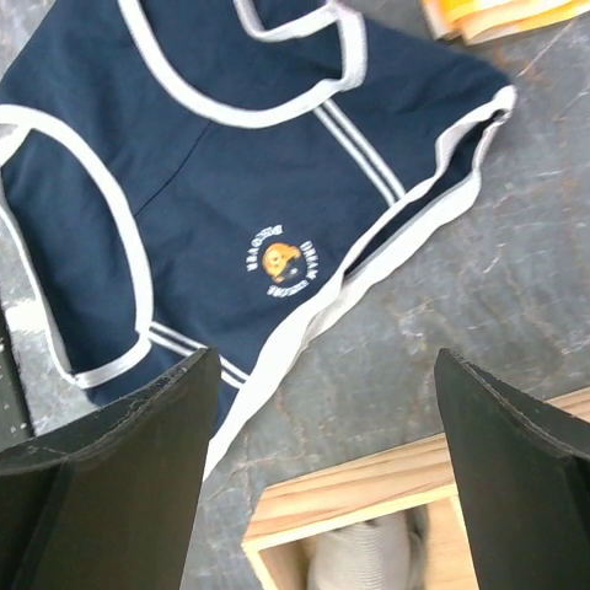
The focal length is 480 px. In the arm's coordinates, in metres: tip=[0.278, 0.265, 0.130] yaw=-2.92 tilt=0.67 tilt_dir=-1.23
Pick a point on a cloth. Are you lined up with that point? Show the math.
Cloth: at (210, 172)
Where the gripper would land if it went straight down: (348, 292)
Gap right in the picture: about -0.073 m
Gap up in the picture: about 0.064 m
Picture right, in the arm's axes = (cos(yaw), sin(yaw)) = (cos(-2.92), sin(-2.92)) = (-0.976, -0.220)
Picture up, in the arm's axes = (-sin(yaw), cos(yaw)) = (0.220, -0.976)
Move = gap right * picture right + gap up * picture up = -0.073 * (-0.976, -0.220) + 0.064 * (0.220, -0.976) = (0.085, -0.046) m
Goal = tip + move = (0.278, 0.265) + (0.085, -0.046) = (0.363, 0.219) m
Length of the move = sqrt(0.085^2 + (-0.046)^2) = 0.097 m
Lined up (within 0.02 m)? 0.097 >= 0.02, so no
